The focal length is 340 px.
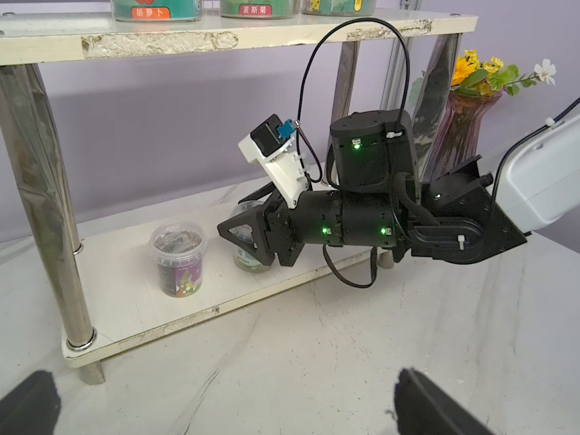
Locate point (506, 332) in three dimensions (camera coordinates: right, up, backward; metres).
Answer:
(0.280, -0.141, -0.526)

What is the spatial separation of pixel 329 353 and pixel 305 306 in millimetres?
75

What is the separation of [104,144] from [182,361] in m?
0.411

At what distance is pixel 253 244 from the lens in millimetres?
424

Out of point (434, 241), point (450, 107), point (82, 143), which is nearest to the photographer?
point (434, 241)

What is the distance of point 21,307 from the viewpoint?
440 mm

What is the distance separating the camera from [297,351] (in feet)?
1.487

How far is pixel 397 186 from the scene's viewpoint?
1.109ft

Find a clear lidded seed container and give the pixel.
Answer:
(249, 260)

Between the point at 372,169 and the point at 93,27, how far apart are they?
263mm

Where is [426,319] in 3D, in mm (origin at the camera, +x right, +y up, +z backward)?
(180, -130, -525)

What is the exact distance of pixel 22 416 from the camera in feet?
0.235

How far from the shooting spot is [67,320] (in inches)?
12.39

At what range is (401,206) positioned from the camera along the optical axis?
0.350 meters

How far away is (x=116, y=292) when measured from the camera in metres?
0.400

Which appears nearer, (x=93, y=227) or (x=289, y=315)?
(x=289, y=315)

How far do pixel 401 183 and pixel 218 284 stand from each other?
0.243m

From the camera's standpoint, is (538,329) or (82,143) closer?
(538,329)
